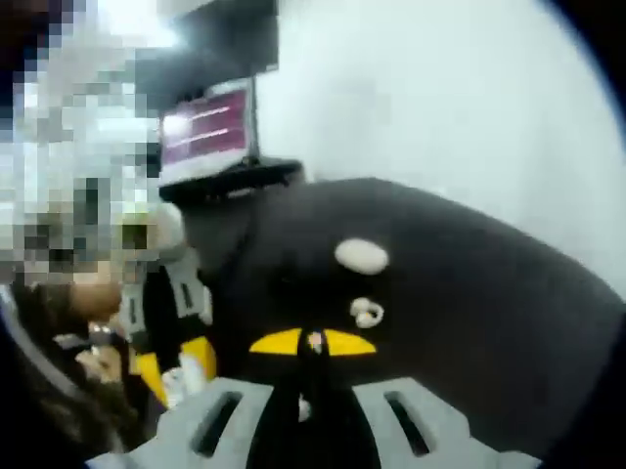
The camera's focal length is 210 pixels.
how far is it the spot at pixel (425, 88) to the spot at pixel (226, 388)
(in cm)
73.9
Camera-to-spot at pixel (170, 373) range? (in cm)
8.8
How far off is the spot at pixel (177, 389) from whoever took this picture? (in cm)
7.9
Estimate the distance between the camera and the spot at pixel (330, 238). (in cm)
32.3
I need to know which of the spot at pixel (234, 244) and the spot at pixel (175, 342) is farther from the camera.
spot at pixel (234, 244)
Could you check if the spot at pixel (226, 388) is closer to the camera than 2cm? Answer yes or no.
No.
